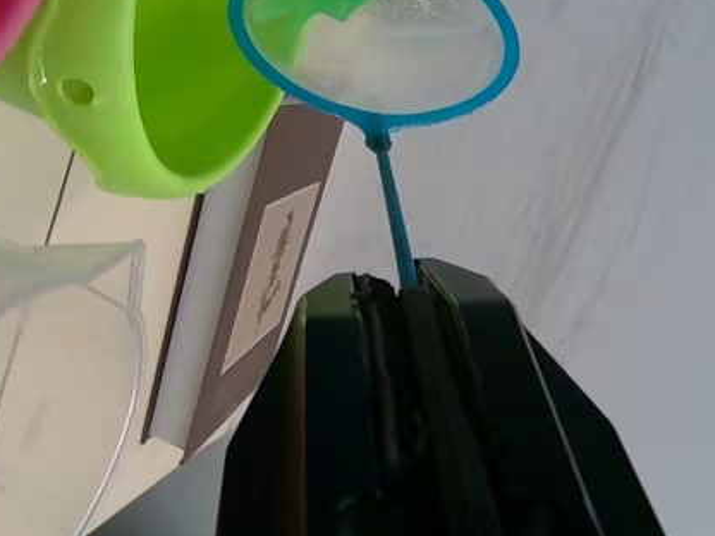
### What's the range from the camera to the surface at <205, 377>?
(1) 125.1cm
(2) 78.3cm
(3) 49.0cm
3

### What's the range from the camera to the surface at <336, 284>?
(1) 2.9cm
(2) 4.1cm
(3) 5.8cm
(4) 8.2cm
4

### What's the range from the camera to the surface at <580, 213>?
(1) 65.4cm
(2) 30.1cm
1

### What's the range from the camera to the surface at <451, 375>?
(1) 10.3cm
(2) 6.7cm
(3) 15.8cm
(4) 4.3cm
2

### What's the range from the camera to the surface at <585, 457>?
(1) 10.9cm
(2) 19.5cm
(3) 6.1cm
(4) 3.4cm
3

